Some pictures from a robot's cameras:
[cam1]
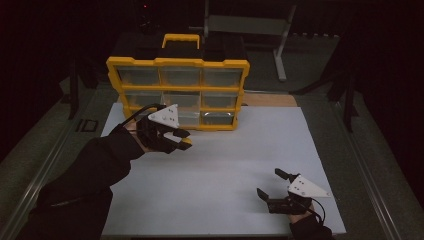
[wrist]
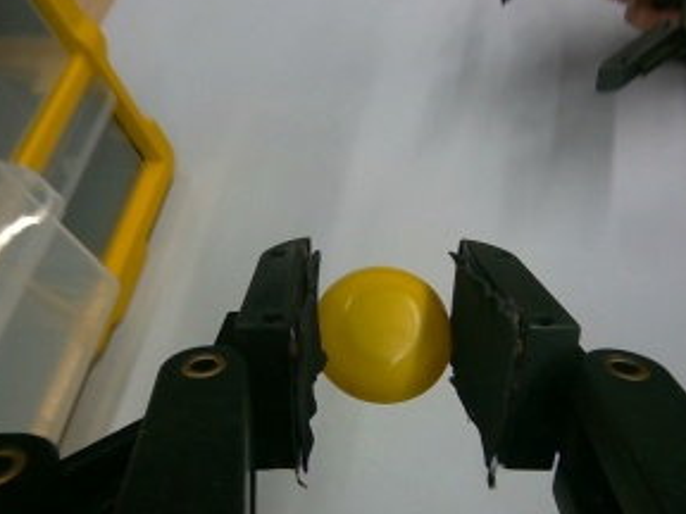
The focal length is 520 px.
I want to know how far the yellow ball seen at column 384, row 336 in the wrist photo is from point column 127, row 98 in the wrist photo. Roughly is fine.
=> approx. 29 cm
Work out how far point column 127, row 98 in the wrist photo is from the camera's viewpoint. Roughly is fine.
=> approx. 31 cm
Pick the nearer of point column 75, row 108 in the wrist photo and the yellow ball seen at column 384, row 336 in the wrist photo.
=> the yellow ball seen at column 384, row 336 in the wrist photo
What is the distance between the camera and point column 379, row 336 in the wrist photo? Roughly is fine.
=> approx. 9 cm
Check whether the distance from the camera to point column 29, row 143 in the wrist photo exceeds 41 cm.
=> nope
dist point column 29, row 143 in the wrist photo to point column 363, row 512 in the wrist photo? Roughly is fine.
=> approx. 26 cm
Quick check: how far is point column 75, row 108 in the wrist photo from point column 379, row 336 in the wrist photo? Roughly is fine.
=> approx. 26 cm
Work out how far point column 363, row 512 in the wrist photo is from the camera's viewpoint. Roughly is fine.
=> approx. 27 cm
